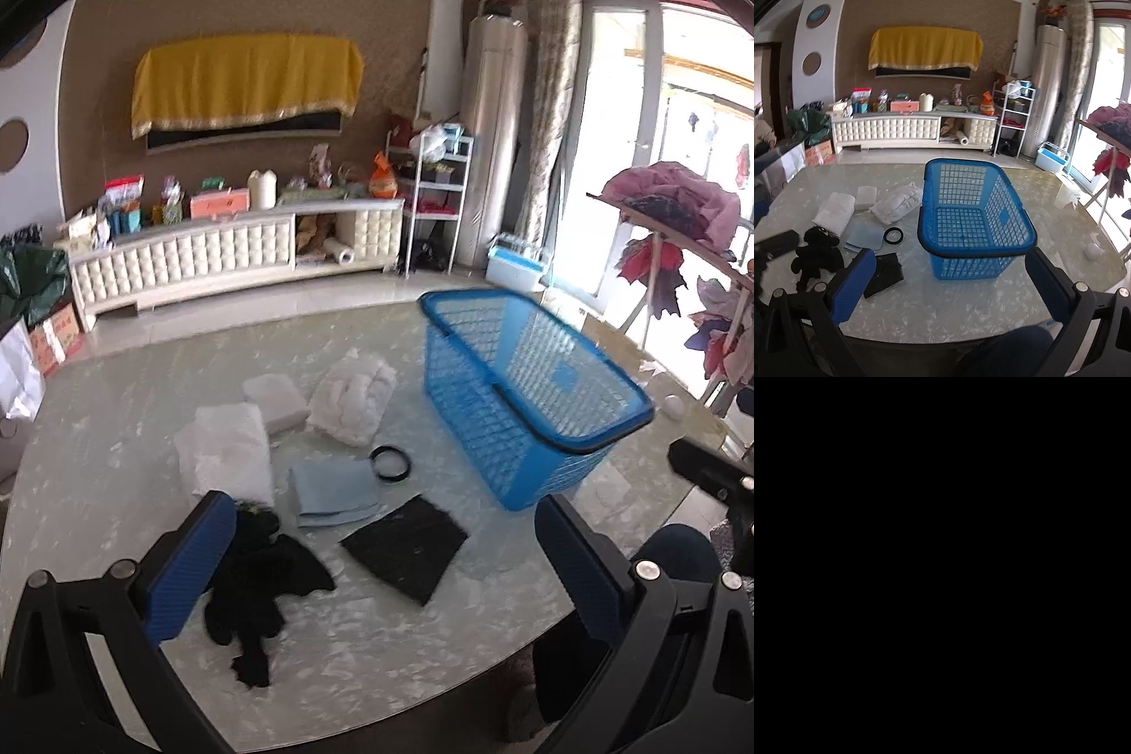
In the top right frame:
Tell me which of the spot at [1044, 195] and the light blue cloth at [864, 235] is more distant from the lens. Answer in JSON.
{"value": "spot at [1044, 195]"}
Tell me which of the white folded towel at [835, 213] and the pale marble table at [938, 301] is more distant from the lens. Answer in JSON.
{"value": "white folded towel"}
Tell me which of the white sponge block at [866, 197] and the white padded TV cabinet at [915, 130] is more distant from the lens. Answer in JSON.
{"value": "white padded TV cabinet"}
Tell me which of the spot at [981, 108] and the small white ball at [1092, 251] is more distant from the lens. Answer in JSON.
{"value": "spot at [981, 108]"}
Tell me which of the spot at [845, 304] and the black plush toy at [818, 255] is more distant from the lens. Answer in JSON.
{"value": "black plush toy at [818, 255]"}
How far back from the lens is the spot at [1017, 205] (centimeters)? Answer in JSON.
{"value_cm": 29.1}
